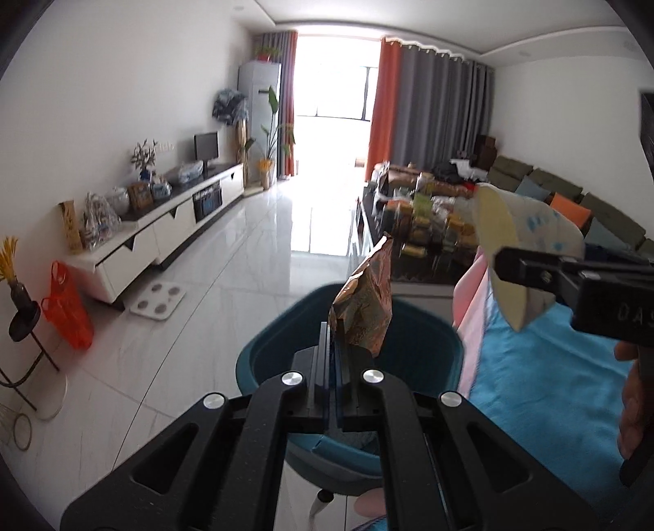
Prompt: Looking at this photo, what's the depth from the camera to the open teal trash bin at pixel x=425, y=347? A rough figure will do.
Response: 0.3 m

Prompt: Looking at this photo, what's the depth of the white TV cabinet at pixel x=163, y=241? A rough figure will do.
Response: 1.4 m

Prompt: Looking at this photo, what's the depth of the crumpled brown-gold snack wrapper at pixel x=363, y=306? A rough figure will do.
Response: 0.1 m

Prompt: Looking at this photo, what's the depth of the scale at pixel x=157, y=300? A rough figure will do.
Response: 1.2 m

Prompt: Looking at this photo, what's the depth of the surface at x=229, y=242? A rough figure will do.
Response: 1.8 m

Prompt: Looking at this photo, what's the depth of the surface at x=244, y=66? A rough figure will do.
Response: 2.4 m

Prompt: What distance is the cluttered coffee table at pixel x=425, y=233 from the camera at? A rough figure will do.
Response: 1.0 m

